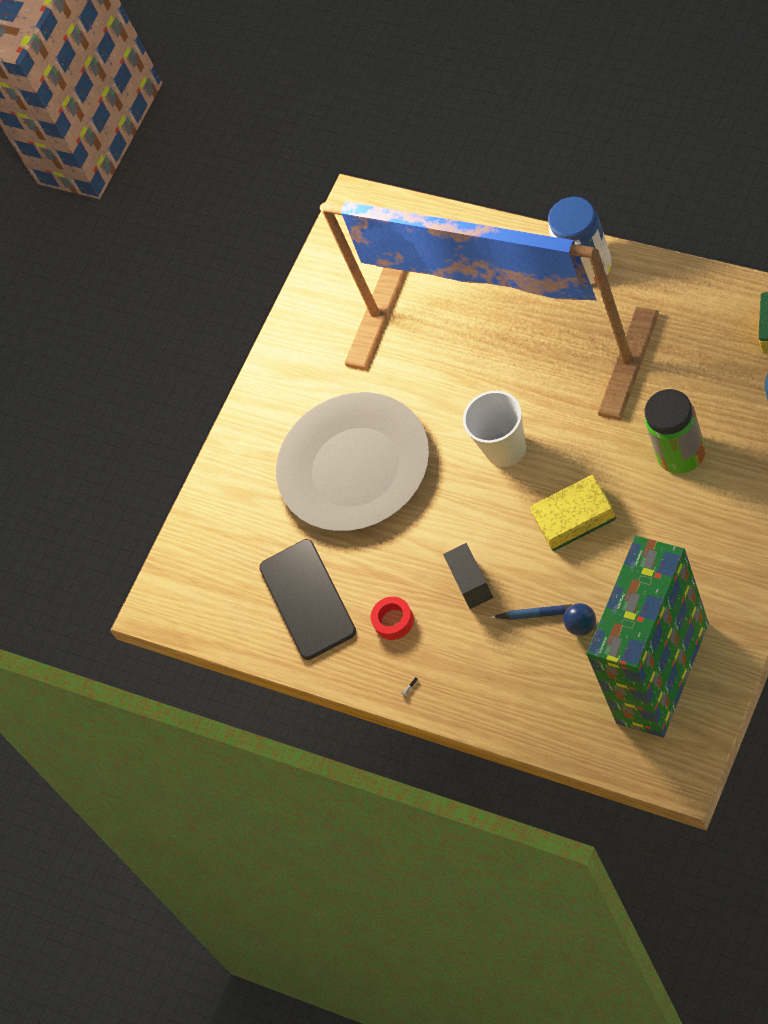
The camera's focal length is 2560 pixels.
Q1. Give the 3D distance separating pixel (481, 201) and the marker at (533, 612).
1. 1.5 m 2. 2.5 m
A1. 1. 1.5 m

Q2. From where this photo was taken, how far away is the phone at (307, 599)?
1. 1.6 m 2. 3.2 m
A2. 2. 3.2 m

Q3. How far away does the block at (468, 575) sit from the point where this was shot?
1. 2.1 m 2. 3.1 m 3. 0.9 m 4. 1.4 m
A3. 2. 3.1 m

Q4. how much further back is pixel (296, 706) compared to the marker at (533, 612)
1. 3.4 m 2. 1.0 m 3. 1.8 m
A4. 2. 1.0 m

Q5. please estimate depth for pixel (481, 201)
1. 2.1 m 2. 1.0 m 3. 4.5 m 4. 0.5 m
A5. 3. 4.5 m

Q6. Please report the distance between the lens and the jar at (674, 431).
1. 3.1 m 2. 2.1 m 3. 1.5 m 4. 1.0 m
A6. 1. 3.1 m

